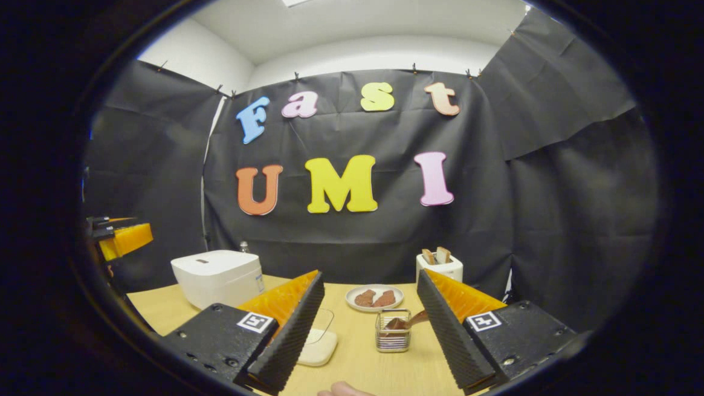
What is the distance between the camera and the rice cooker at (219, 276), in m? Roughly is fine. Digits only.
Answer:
0.40
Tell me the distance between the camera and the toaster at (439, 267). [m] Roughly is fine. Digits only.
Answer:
0.51
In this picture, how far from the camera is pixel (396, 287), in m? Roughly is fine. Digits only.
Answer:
0.67
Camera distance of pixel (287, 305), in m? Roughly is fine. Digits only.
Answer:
0.09
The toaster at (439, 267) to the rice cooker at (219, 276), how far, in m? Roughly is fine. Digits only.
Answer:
0.64
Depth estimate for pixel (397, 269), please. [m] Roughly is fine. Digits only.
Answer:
0.88
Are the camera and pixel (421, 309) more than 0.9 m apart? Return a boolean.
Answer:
False
